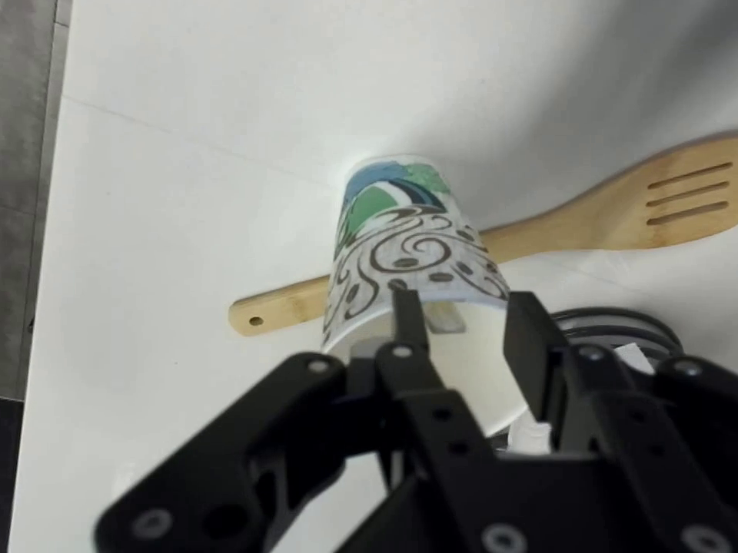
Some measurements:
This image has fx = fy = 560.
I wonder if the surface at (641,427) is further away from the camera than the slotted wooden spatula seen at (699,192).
No

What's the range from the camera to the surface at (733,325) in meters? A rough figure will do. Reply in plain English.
Seen from the camera, the surface at (733,325) lies at a depth of 0.37 m.

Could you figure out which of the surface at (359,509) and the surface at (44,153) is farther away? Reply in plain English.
In this photo, of the surface at (359,509) and the surface at (44,153), the more distant one is the surface at (44,153).

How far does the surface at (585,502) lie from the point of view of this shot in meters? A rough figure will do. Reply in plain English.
The distance between the lens and the surface at (585,502) is 0.09 m.

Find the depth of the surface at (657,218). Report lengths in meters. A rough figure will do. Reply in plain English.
In camera coordinates, the surface at (657,218) has a depth of 0.30 m.

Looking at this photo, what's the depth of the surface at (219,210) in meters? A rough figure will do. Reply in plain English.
Judging by eye, the surface at (219,210) is 0.28 m from the camera.

